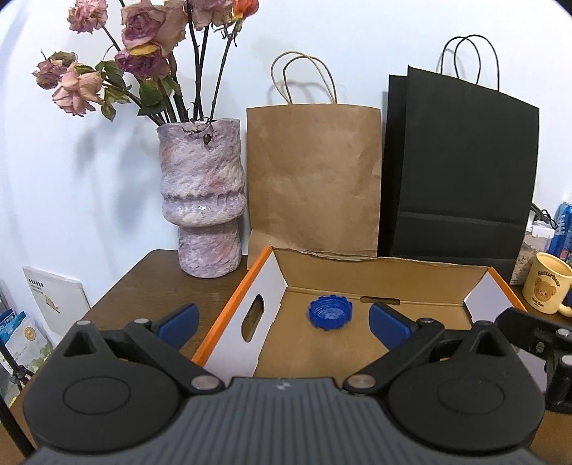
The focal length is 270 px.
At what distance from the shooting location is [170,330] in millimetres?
106

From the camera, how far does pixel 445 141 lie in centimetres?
29.5

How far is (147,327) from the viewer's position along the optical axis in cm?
9.3

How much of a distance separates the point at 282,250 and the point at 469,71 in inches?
18.58

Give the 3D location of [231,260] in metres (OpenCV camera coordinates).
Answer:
(-0.086, 0.034, 0.426)

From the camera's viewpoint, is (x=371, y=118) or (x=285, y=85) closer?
(x=371, y=118)

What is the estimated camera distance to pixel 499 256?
1.108 feet

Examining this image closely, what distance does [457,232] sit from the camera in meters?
0.336

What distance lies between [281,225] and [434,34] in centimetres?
44.9

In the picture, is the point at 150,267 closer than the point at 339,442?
No

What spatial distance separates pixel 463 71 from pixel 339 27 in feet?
0.780

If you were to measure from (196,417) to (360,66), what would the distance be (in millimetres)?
473

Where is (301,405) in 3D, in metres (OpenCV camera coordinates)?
(0.004, 0.037, 0.051)

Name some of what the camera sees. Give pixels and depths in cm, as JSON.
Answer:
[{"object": "purple vase", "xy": [204, 200], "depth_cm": 35.5}, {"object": "open cardboard box", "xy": [358, 275], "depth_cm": 35.7}, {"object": "blue bottle cap", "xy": [330, 312], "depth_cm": 31.4}, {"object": "brown paper bag", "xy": [315, 179], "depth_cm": 38.2}, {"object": "black paper bag", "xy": [461, 172], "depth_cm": 30.5}]

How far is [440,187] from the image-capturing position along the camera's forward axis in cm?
31.9

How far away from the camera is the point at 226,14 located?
0.686 feet

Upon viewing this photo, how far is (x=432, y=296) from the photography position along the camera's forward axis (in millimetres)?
342

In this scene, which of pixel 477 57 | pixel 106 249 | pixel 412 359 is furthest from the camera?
pixel 106 249
